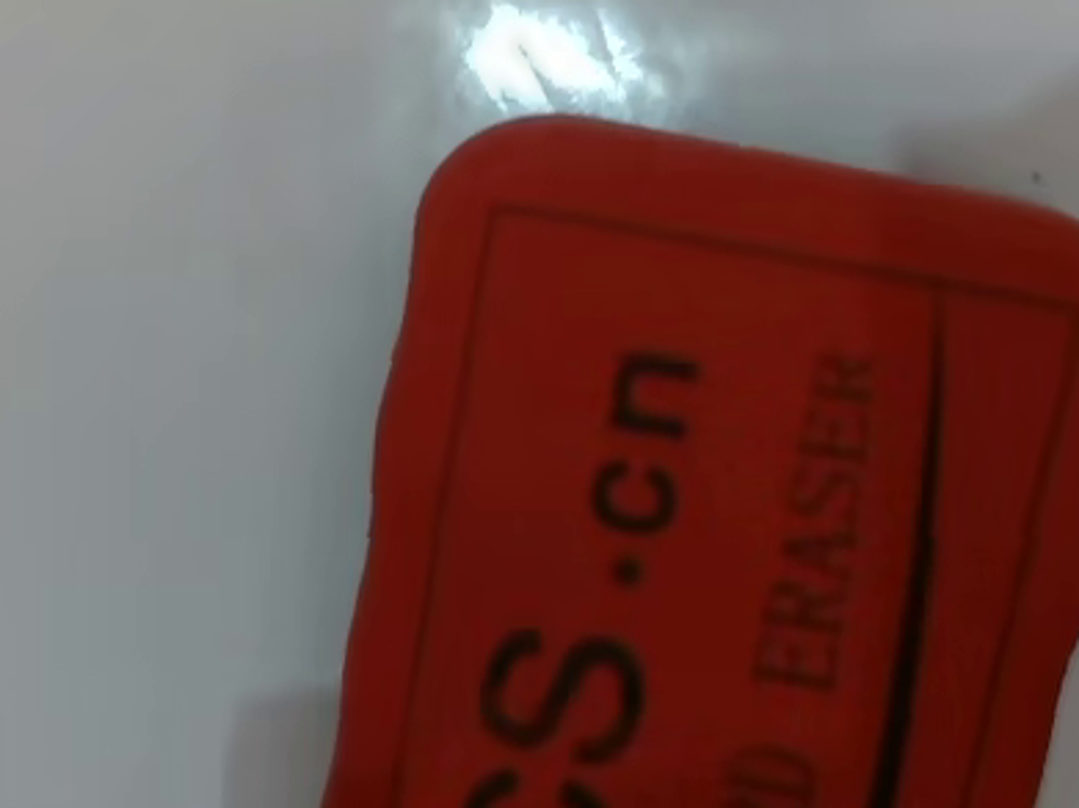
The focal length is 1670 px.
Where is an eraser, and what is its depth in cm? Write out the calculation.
Position in the image: (754, 437)
Opposite edges: (354, 623), (1043, 748)
Apparent span = sqrt((1043 - 354)^2 + (748 - 623)^2) = 700 px
Real span: about 5.4 cm
Distance from the camera = focal length * real span / apparent span = 1670 * 5.4 / 700 = 12.9 cm
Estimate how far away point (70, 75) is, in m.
0.149
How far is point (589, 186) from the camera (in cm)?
12.4
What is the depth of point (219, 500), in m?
0.156
